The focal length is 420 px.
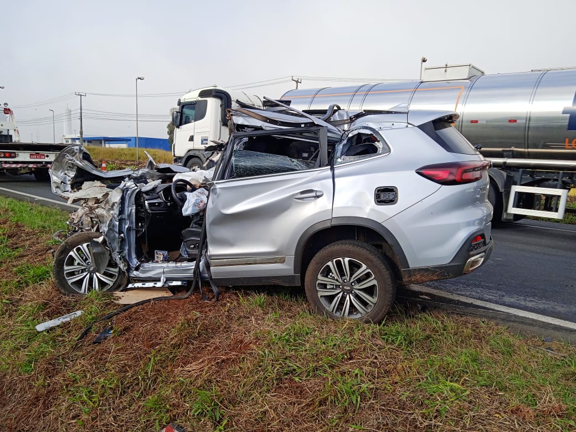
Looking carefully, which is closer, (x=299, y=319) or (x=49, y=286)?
(x=299, y=319)

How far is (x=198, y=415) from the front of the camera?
8.30ft

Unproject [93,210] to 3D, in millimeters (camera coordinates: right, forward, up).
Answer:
(-1945, 4191, 58)

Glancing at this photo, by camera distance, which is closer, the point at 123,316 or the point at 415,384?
the point at 415,384

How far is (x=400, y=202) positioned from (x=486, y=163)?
92 centimetres

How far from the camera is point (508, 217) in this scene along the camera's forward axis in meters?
8.90

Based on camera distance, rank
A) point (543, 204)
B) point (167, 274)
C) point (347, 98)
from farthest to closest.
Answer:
1. point (347, 98)
2. point (543, 204)
3. point (167, 274)

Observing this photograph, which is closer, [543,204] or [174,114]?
[543,204]

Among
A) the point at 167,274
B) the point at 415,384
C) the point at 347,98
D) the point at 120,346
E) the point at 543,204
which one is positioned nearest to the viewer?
the point at 415,384

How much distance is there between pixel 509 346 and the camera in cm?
320

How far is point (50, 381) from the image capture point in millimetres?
2980

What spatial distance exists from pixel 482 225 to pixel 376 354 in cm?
138

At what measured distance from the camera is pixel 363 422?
238cm

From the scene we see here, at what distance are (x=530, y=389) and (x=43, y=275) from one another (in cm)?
471

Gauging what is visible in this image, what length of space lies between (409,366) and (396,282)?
1030mm

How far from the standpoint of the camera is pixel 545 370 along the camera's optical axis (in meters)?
2.87

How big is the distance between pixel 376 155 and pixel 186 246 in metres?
2.14

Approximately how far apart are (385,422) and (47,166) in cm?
1487

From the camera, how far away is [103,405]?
271 centimetres

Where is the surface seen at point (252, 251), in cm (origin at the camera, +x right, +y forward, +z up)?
(-32, 375, -32)

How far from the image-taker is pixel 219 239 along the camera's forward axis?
383 centimetres

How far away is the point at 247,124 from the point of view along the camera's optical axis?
3.97 meters

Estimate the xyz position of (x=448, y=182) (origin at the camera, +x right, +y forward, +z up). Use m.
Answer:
(1.25, 3.25, 0.26)
